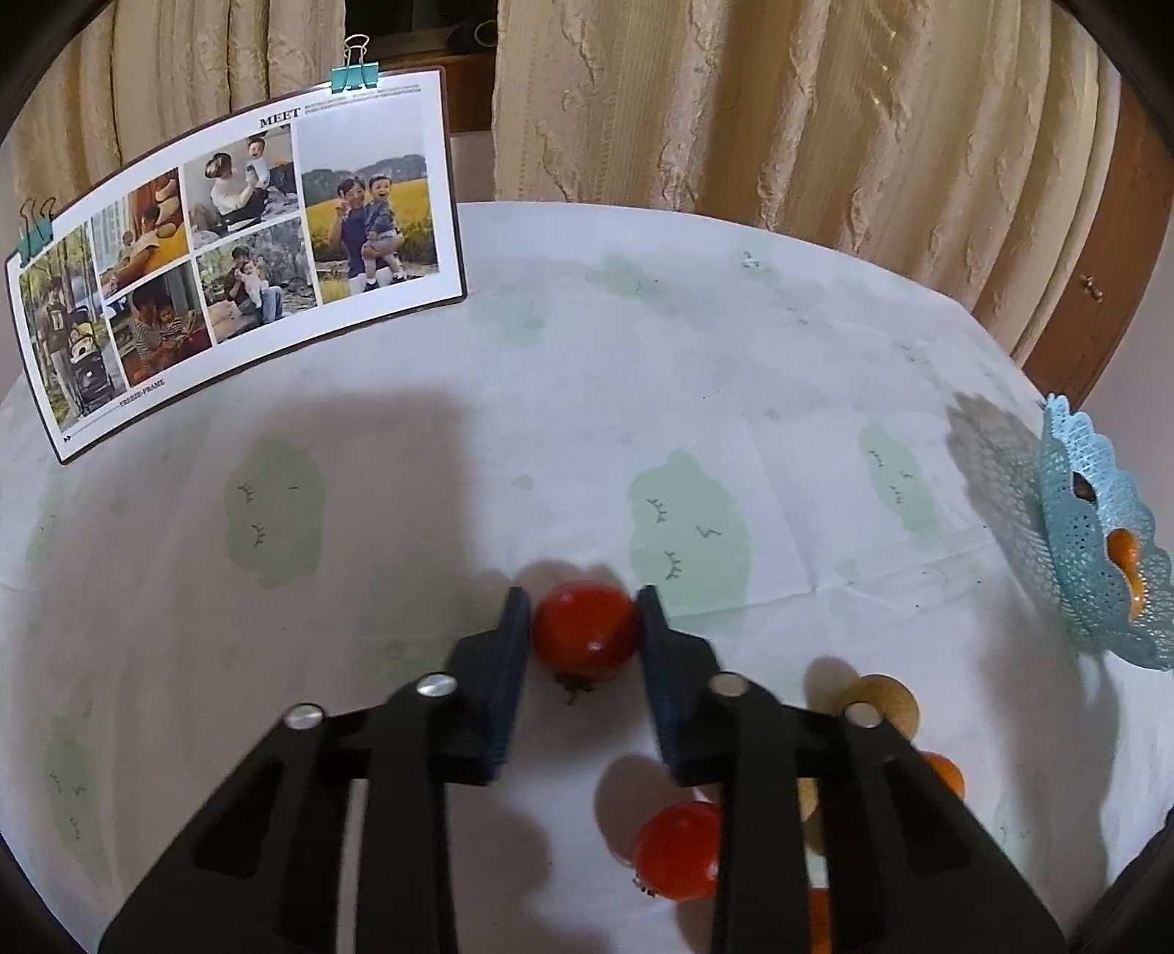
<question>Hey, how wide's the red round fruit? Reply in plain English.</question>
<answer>Approximately 0.029 m.</answer>
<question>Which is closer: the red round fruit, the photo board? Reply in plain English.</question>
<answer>Should be the red round fruit.</answer>
